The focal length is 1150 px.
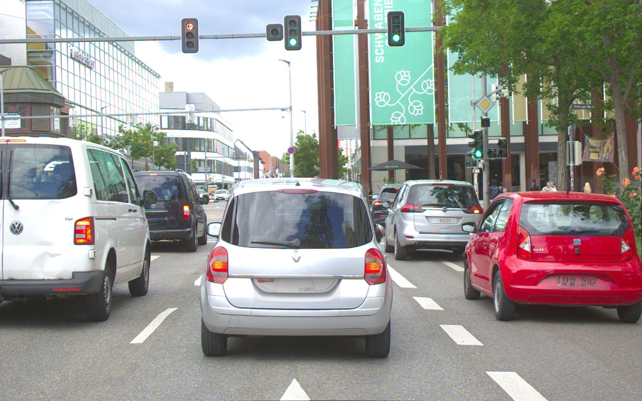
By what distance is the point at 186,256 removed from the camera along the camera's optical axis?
946 inches

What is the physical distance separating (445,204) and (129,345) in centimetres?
1289

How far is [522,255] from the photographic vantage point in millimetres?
12396

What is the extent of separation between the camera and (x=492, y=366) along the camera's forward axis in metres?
9.69

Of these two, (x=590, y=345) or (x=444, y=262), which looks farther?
(x=444, y=262)

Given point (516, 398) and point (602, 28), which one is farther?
point (602, 28)

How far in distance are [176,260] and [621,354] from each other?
13676mm

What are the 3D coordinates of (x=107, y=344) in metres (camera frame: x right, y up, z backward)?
(-2.01, -1.40, -10.89)

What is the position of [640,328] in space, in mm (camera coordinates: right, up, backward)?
(3531, -1440, -12571)

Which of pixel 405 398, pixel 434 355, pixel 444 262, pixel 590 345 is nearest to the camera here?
pixel 405 398

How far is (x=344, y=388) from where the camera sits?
28.7 ft

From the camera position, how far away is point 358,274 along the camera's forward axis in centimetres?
935

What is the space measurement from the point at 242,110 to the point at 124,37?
30.5 m

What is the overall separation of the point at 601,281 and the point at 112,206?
5285mm

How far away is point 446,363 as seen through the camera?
9.72 meters

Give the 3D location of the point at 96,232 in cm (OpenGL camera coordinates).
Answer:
(-226, -36, -1162)

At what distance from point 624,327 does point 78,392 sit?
6.58 metres

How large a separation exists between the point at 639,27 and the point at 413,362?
1199 centimetres

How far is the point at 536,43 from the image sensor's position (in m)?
24.3

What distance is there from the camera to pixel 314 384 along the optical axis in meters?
8.79

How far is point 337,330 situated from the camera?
9.31 meters

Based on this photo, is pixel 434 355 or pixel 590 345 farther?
pixel 590 345

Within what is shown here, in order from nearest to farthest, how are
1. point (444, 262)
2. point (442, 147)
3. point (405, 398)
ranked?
point (405, 398)
point (444, 262)
point (442, 147)
